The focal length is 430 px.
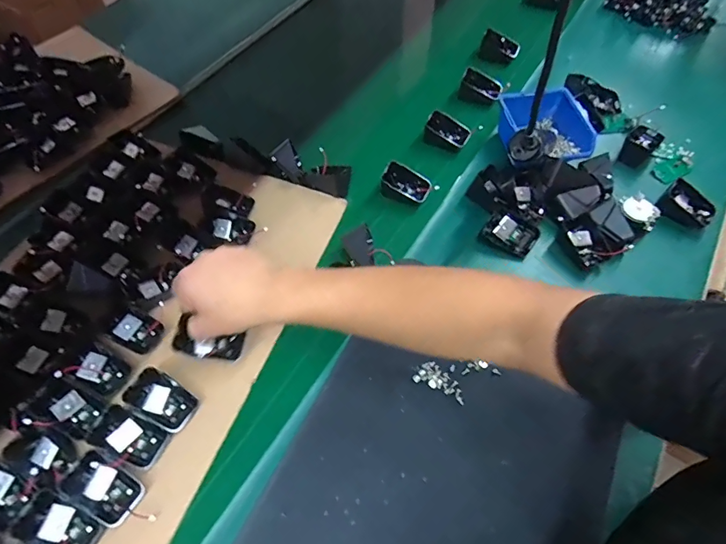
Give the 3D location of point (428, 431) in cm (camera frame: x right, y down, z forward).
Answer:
(6.9, 16.8, 45.3)

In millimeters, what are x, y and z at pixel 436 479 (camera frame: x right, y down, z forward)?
(73, 206, 426)

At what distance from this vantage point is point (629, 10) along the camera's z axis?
0.832 m

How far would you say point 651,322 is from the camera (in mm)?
249

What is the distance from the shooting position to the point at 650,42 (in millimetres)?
810

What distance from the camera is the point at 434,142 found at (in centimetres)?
68.7

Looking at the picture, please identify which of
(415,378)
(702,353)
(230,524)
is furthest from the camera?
(415,378)

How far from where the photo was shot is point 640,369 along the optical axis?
9.54 inches

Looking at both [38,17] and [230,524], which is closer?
[230,524]

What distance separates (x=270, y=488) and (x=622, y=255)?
506 mm

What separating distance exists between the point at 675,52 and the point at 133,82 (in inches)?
37.94

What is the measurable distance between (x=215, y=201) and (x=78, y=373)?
0.264 meters

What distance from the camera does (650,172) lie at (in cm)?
64.7

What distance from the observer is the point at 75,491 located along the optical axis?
0.410m

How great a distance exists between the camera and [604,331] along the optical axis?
26.6cm

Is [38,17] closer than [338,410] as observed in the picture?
No

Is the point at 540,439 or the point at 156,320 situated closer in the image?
the point at 540,439

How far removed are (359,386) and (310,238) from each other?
0.211 m

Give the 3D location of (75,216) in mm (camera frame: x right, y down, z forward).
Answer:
(-401, -78, 600)

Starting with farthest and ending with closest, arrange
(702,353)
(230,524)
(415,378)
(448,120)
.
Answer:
1. (448,120)
2. (415,378)
3. (230,524)
4. (702,353)

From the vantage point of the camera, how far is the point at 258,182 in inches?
25.04

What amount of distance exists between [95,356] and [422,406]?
371 millimetres

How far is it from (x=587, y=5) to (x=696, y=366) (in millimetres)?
959
